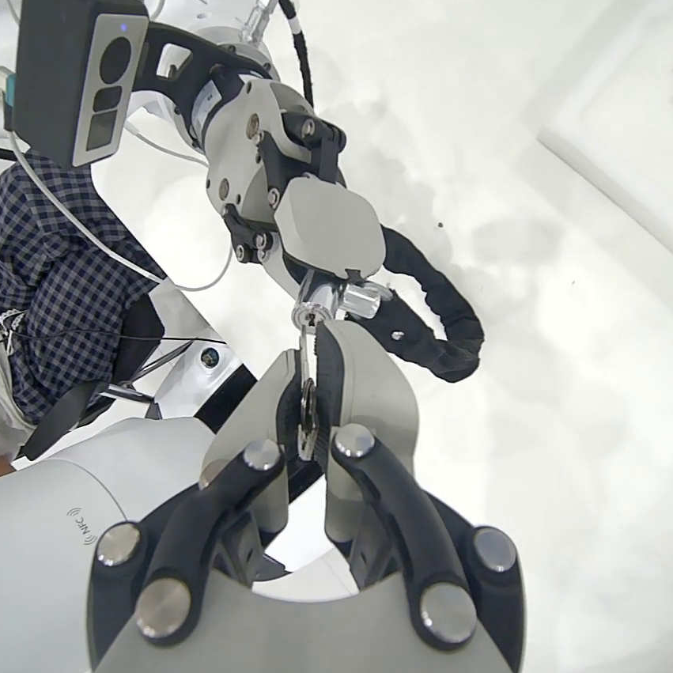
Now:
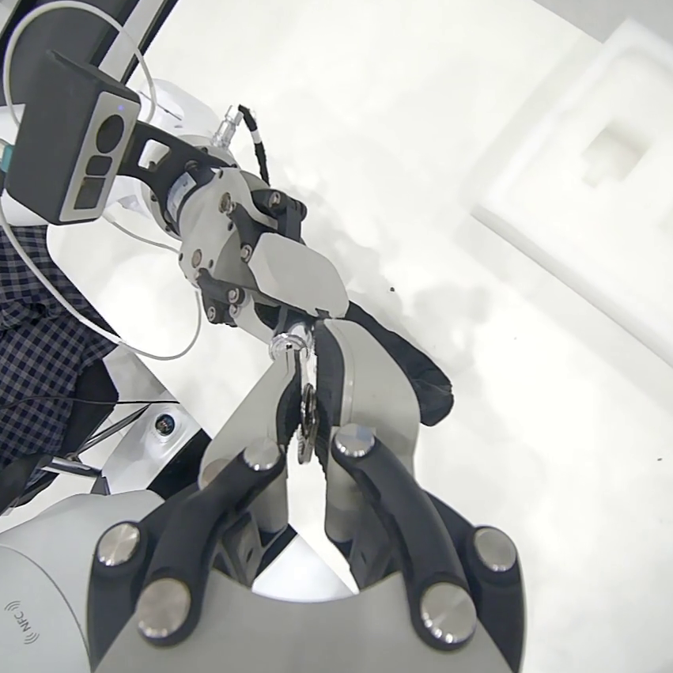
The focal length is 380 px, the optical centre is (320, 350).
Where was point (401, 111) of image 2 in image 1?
[462, 17]
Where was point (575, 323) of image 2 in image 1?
[643, 268]
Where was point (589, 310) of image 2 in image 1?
[662, 254]
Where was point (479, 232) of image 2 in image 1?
[544, 160]
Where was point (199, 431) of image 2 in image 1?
[241, 366]
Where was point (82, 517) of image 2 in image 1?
[137, 438]
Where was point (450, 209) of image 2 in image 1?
[512, 133]
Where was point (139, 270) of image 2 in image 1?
[179, 203]
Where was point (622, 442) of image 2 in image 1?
out of view
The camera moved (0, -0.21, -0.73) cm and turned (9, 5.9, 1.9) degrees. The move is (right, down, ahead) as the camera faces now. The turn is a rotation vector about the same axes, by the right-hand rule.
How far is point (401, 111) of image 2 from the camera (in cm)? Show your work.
Same point in image 1: (462, 17)
Lens distortion: too large to triangulate
Depth by eye ≈ 40.1 cm
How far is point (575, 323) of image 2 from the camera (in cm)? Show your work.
Same point in image 1: (643, 268)
Lens distortion: too large to triangulate
Depth by eye ≈ 36.4 cm
